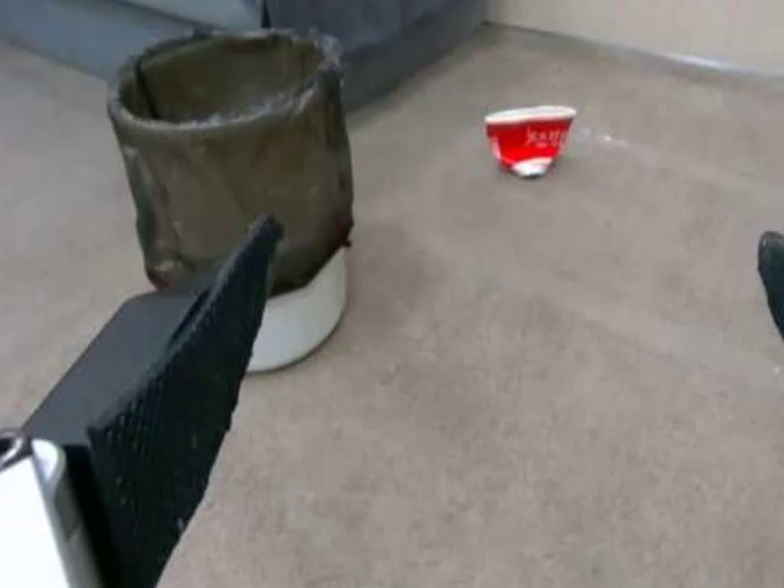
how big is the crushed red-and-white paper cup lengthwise 13.6 centimetres
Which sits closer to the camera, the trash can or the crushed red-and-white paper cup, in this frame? the trash can
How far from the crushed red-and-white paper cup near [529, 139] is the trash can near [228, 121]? 58.5 centimetres
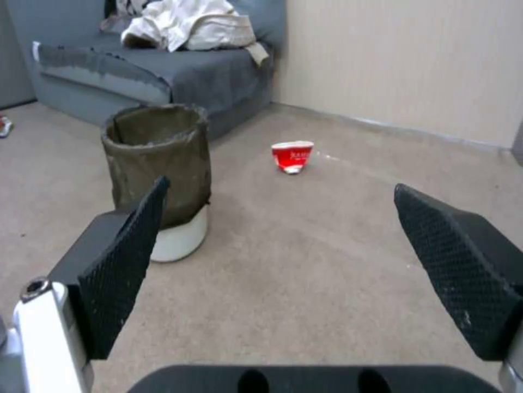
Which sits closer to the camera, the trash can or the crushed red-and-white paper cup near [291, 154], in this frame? the trash can
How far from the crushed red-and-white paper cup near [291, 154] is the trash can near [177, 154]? 53.4 centimetres
